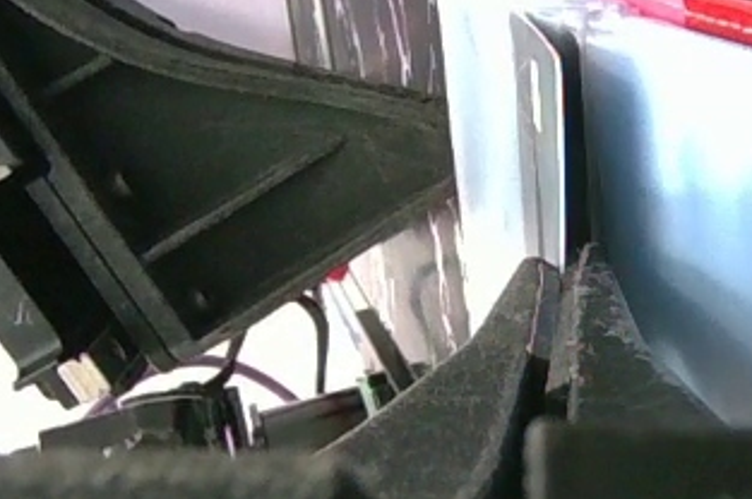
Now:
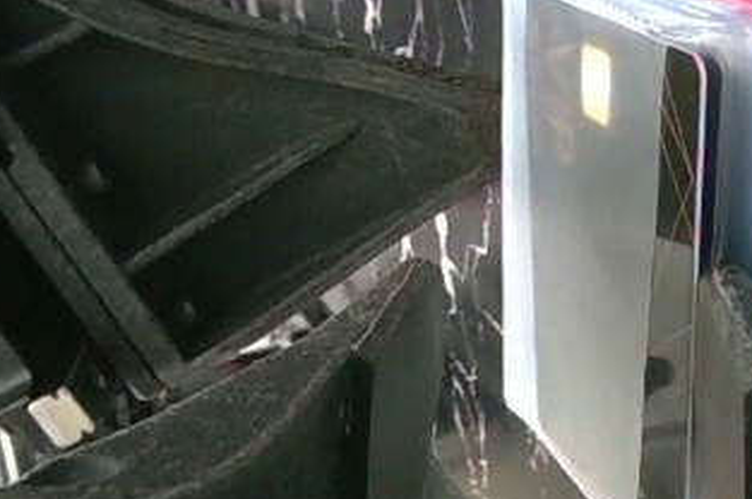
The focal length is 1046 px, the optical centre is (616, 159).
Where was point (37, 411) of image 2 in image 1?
[65, 372]
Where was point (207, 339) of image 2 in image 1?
[214, 322]
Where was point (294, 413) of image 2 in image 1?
on the gripper
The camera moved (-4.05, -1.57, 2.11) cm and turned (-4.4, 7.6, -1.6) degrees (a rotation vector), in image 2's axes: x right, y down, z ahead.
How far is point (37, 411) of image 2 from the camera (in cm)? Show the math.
In image 1: (65, 372)
Lens distortion: small
Without the rotation = (65, 372) rotated by (4.4, -7.6, 1.6) degrees = (-123, 285)
Parallax in x = -123 - 37 = -160 px
Pixels from centre = -123 - 616 = -739 px
Depth = (focal length * move right - pixels from centre * move ahead) / parallax = (1046 * (-4.05) - (-739) * 2.11) / (-160) = (-4236.3 - (-1559.29)) / (-160) = -2677.01 / (-160) = 16.7 cm
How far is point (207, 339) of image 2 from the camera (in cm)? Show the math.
In image 1: (214, 322)
Lens distortion: small
Without the rotation = (214, 322) rotated by (4.4, -7.6, 1.6) degrees = (46, 234)
Parallax in x = 46 - 207 = -161 px
Pixels from centre = 46 - 616 = -570 px
Depth = (focal length * move right - pixels from centre * move ahead) / parallax = (1046 * (-4.05) - (-570) * 2.11) / (-161) = (-4236.3 - (-1202.7)) / (-161) = -3033.6 / (-161) = 18.8 cm
